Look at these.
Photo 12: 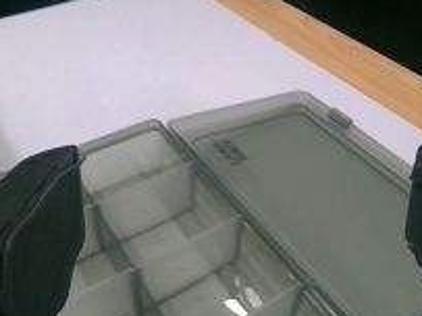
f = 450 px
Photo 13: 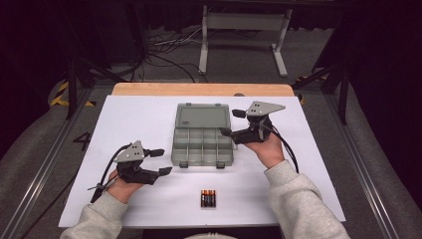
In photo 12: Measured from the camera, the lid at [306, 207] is 299mm away.
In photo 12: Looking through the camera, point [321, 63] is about 468mm away.
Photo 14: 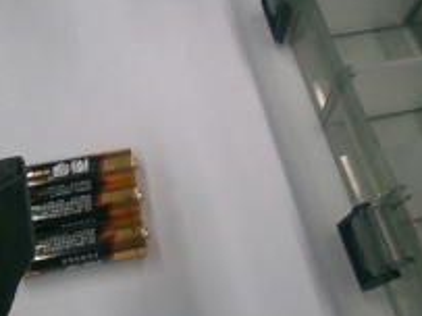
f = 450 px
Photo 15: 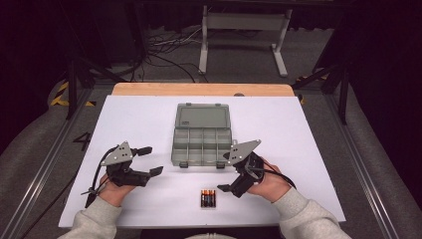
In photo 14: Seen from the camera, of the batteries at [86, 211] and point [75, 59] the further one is point [75, 59].
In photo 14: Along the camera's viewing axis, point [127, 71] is 212mm out.
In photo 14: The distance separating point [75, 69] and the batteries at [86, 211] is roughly 77mm.
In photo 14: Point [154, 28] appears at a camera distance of 223mm.
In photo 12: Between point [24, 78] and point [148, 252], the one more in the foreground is point [148, 252].
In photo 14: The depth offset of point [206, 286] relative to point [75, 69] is -39mm.
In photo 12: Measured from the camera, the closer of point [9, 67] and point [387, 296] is point [387, 296].
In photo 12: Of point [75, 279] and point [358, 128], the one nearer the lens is point [75, 279].
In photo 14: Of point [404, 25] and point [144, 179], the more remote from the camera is point [404, 25].
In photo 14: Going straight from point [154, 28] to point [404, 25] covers 126mm.
